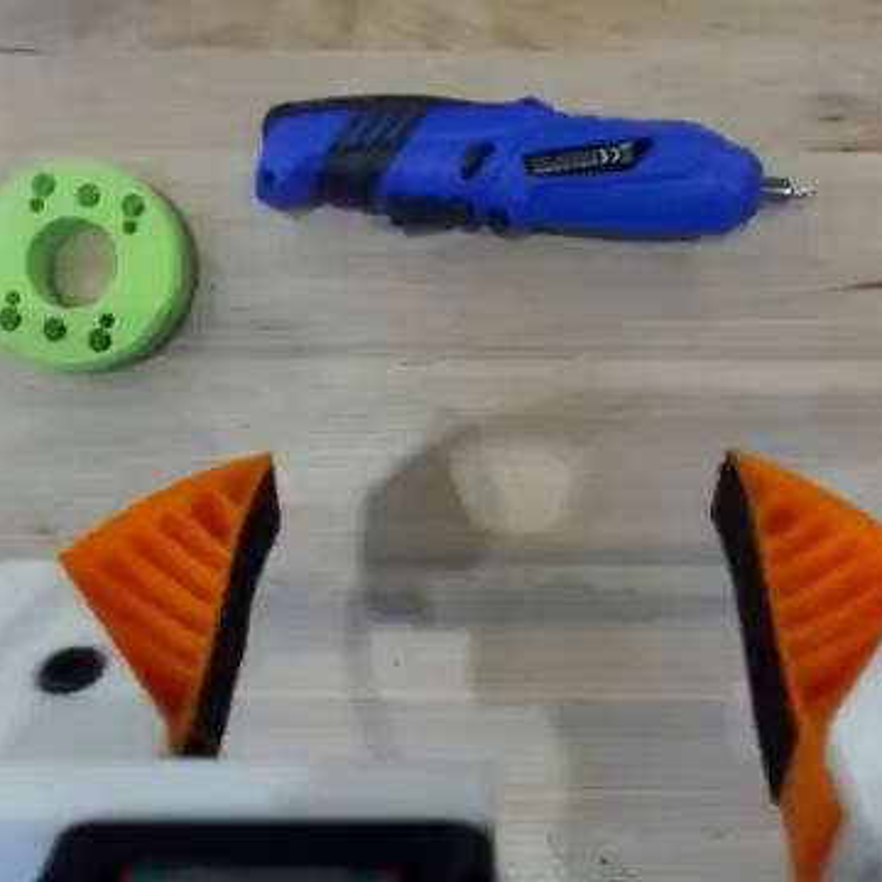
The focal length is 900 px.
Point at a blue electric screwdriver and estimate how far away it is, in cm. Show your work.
Position in the image: (447, 162)
Edge pixels: (261, 159), (763, 173)
Span in the image = √((763 − 261)² + (173 − 159)²) = 502 px
Actual span ≈ 20.0 cm
Distance from the camera = focal length × actual span / span in the image = 900 × 20.0 / 502 = 35.9 cm
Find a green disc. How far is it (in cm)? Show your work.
Position in the image: (64, 197)
Edge pixels: (80, 162), (80, 368)
Span in the image = 368 − 162 = 206 px
Actual span ≈ 8.6 cm
Distance from the camera = focal length × actual span / span in the image = 900 × 8.6 / 206 = 37.6 cm
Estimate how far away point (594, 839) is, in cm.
38.3
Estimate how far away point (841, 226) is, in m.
0.39
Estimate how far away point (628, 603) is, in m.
0.39
